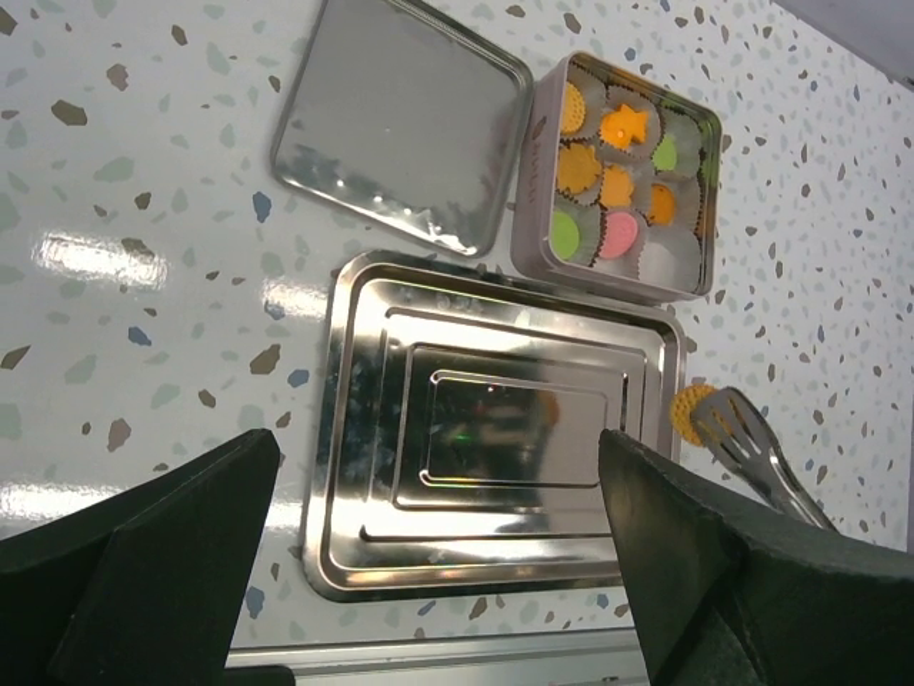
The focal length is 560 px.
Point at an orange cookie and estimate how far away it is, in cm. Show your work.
Pixel: (579, 167)
Edges: (579, 143), (579, 192)
Apparent size = 192 - 143 = 49 px
Physical size ≈ 4.0 cm
Depth = focal length · physical size / apparent size = 560 · 4.0 / 49 = 45.7 cm
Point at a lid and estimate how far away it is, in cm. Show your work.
Pixel: (404, 117)
Edges: (300, 75), (514, 156)
Apparent size = √((514 - 300)² + (156 - 75)²) = 229 px
Physical size ≈ 18.3 cm
Depth = focal length · physical size / apparent size = 560 · 18.3 / 229 = 44.8 cm
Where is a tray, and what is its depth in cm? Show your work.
Pixel: (474, 389)
Edges: (477, 592), (517, 281)
Apparent size = √((517 - 477)² + (592 - 281)²) = 314 px
Physical size ≈ 25.6 cm
Depth = focal length · physical size / apparent size = 560 · 25.6 / 314 = 45.7 cm
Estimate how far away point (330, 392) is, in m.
0.401
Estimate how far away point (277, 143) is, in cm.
39.7
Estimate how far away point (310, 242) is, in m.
0.405
